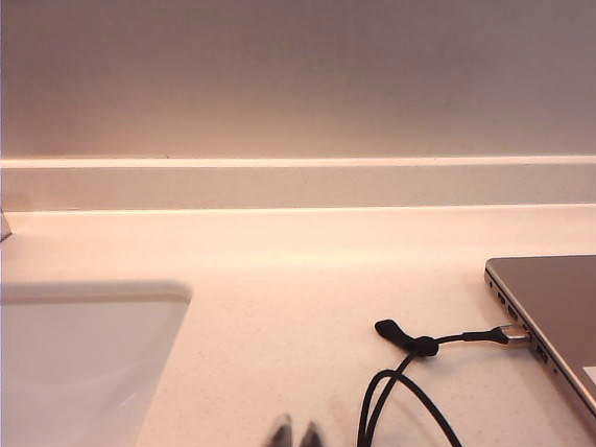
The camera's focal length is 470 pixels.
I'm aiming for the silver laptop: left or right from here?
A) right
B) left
A) right
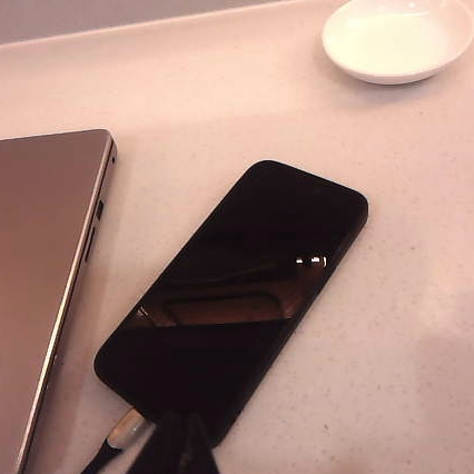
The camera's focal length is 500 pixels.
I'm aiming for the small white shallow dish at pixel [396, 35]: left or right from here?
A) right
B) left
A) right
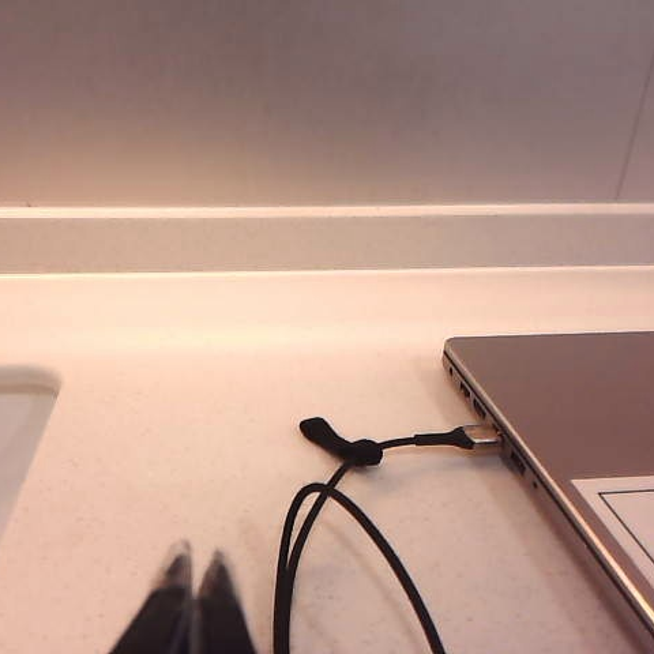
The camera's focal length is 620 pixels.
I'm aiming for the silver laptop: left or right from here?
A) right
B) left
A) right
